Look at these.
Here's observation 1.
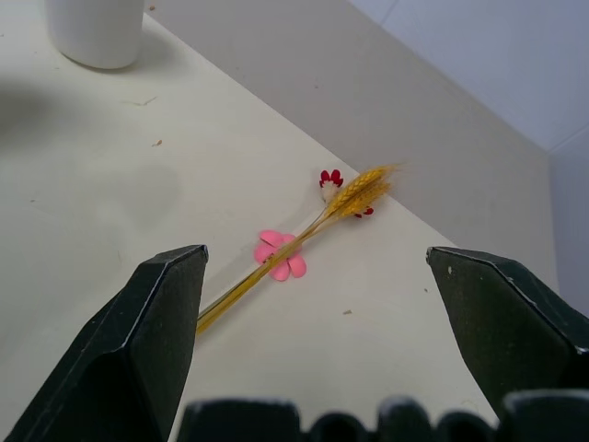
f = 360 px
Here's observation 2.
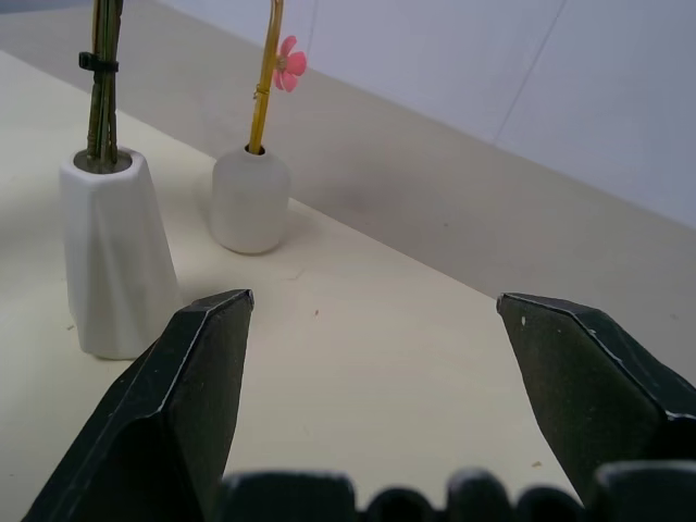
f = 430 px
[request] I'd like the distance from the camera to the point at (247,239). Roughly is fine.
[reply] The camera sees the point at (247,239) at a depth of 41 cm.
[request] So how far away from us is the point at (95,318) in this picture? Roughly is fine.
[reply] Looking through the camera, the point at (95,318) is about 28 cm away.
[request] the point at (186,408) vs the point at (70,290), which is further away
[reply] Checking the point at (186,408) against the point at (70,290), the farther from the camera turns out to be the point at (70,290).
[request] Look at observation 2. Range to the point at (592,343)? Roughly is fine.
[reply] The distance from the camera to the point at (592,343) is 7 cm.
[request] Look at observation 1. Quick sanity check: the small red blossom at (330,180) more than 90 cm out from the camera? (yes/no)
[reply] no
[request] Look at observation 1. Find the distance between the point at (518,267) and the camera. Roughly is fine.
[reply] The camera is separated from the point at (518,267) by 7 cm.
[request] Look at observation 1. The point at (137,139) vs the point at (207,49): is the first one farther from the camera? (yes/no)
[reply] no
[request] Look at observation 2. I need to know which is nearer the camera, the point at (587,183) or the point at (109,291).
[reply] Between the point at (587,183) and the point at (109,291), the one more in the foreground is the point at (109,291).
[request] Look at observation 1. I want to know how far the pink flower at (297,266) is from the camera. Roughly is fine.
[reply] From the lens, the pink flower at (297,266) is about 30 cm away.
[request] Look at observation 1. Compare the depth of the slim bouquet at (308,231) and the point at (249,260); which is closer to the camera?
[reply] Depth-wise, of the slim bouquet at (308,231) and the point at (249,260), the nearer is the point at (249,260).
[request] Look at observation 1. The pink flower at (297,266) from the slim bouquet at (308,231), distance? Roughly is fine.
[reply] As the crow flies, the pink flower at (297,266) to the slim bouquet at (308,231) is 4 cm.
